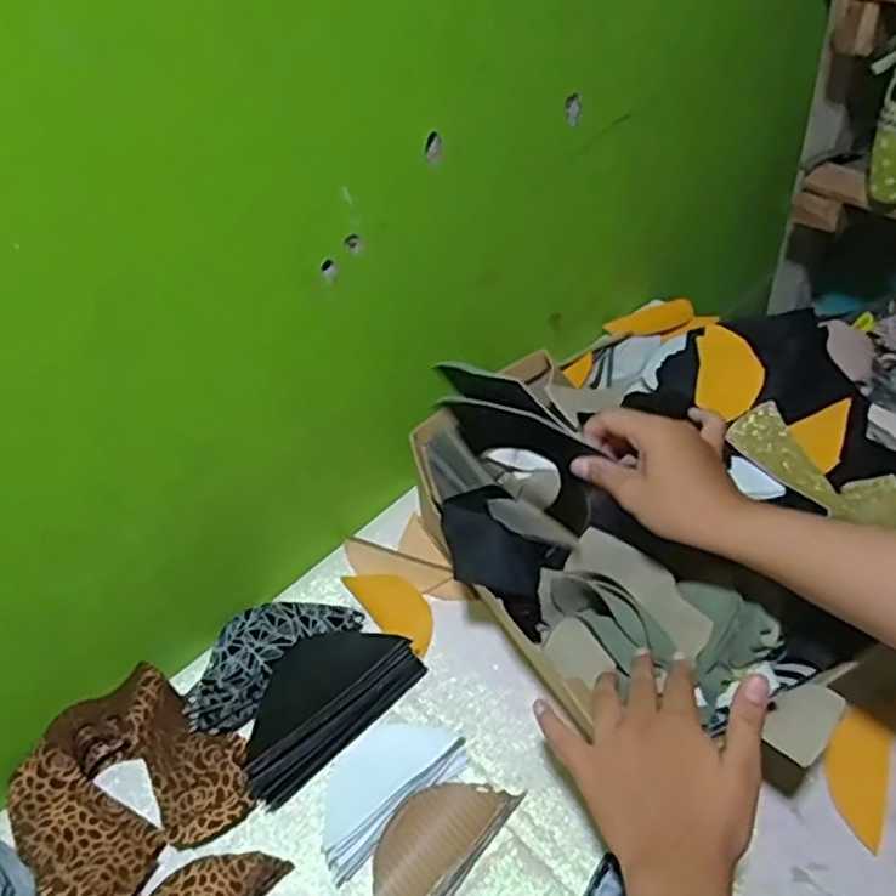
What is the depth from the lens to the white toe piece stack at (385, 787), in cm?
55.8
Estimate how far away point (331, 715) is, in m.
0.58
